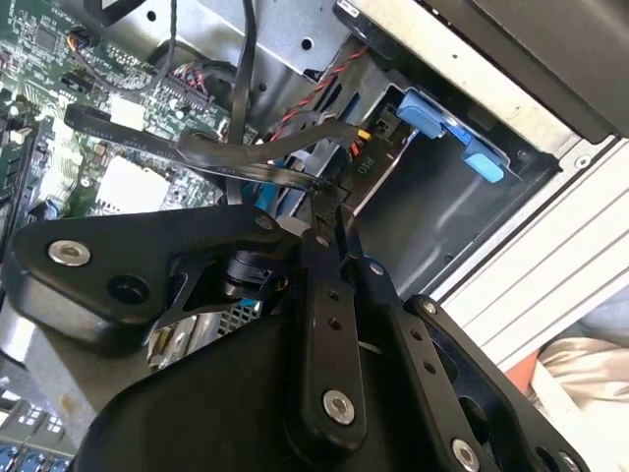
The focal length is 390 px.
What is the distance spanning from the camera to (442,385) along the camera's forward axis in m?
0.078

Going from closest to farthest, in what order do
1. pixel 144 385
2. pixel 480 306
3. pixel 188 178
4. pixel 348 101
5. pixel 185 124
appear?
1. pixel 144 385
2. pixel 348 101
3. pixel 185 124
4. pixel 188 178
5. pixel 480 306

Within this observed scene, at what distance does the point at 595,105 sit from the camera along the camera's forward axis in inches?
4.76

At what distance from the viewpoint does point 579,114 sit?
12.4cm

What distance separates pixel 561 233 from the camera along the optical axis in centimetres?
35.4

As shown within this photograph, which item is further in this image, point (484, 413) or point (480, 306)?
point (480, 306)

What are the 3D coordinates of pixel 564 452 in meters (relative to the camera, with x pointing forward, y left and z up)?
(0.080, -0.052, -0.045)

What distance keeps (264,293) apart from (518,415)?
0.068 meters

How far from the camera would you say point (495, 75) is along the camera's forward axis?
11.8 cm

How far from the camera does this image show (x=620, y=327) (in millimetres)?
647

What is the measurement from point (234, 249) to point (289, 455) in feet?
0.173

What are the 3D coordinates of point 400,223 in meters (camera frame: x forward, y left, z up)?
(0.224, -0.050, 0.007)

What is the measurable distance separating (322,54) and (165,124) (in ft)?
0.480

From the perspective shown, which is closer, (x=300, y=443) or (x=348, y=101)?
(x=300, y=443)

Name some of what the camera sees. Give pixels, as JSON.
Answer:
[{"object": "black cable", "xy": [247, 147]}]

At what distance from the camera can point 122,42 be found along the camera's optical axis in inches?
10.04

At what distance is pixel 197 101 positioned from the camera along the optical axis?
0.871 ft

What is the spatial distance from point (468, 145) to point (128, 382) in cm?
13.5
